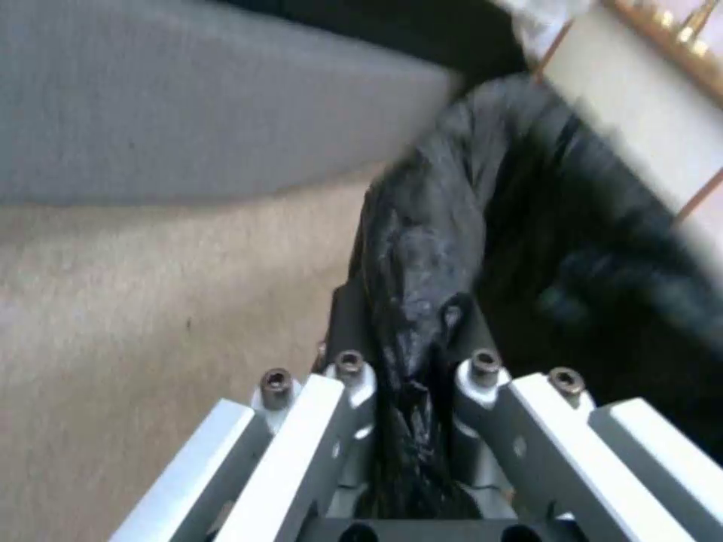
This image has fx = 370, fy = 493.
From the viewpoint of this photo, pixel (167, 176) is 41.6 cm away.
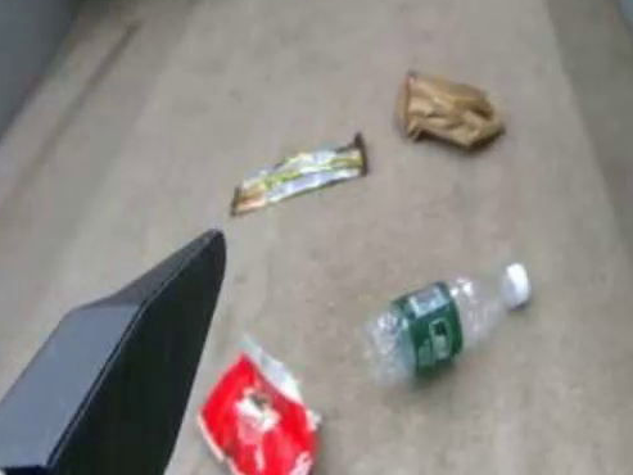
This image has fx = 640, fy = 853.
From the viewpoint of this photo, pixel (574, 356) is 60.0 cm away.
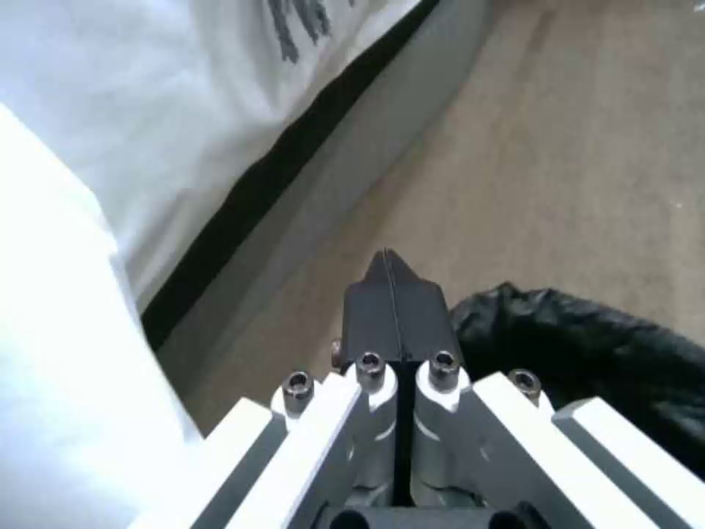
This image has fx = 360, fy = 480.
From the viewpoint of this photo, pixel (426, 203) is 71.1 cm away.
